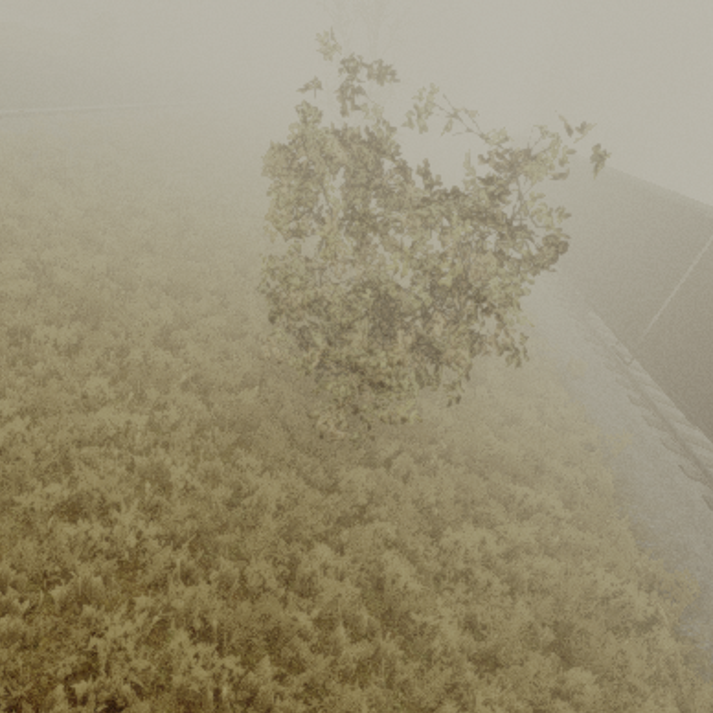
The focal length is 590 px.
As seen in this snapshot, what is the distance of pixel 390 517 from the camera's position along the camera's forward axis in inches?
336

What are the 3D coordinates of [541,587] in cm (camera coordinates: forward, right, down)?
(886, 254, 323)

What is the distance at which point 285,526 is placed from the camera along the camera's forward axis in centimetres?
768

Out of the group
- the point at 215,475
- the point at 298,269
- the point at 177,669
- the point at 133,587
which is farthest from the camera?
the point at 298,269

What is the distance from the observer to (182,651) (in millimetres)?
5905

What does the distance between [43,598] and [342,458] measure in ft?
15.0

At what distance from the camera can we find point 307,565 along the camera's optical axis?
7.26 m

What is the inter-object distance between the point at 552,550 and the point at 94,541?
7074 millimetres

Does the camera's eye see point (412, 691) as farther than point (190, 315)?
No

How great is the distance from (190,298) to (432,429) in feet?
18.1

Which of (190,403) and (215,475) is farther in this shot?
(190,403)

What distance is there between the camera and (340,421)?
878 cm

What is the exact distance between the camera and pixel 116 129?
20.4m

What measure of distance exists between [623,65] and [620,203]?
33353 mm

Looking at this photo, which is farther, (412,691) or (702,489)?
(702,489)

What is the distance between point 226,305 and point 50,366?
16.1ft

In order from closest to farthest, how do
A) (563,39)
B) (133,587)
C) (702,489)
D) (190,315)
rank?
(133,587)
(190,315)
(702,489)
(563,39)

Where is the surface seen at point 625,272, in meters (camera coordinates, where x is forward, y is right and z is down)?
(18.16, 7.75, -2.52)
